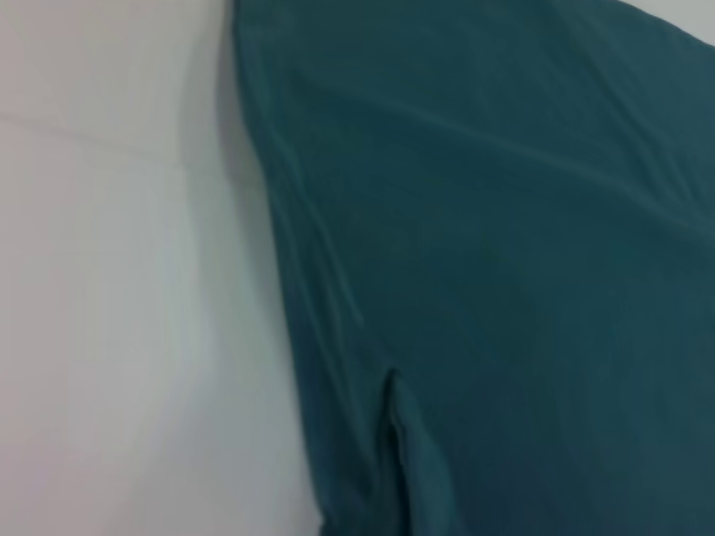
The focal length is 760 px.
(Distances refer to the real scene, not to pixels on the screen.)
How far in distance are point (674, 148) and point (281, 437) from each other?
0.36 m

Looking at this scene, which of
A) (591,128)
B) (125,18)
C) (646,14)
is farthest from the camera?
(646,14)

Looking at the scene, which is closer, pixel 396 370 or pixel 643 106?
pixel 396 370

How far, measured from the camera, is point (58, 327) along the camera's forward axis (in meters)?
0.23

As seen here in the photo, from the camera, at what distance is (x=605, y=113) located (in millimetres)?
471

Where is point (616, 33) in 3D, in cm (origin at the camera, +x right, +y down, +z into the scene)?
(18.8, -17.1, 55.7)

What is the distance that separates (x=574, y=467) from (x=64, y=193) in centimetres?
20.5

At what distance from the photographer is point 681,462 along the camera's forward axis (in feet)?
1.01

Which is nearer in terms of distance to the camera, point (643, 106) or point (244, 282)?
point (244, 282)

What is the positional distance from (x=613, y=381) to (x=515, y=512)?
0.09m

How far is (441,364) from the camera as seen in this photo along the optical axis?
28.4cm

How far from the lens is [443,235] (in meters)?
0.33

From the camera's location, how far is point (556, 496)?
26.9cm

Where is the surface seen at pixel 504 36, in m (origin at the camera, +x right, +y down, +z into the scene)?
(0.091, -0.143, 0.473)

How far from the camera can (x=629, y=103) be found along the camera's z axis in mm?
495

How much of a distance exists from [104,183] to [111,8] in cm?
10.1

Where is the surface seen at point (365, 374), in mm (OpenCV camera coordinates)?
(3, 37, 265)

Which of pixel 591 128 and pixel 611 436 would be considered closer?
pixel 611 436

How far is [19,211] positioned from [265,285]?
0.273 ft

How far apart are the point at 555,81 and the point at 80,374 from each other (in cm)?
34.9

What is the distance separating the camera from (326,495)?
9.09 inches

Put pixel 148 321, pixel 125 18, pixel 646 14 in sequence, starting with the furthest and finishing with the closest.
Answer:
pixel 646 14 > pixel 125 18 > pixel 148 321

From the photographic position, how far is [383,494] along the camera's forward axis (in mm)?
238
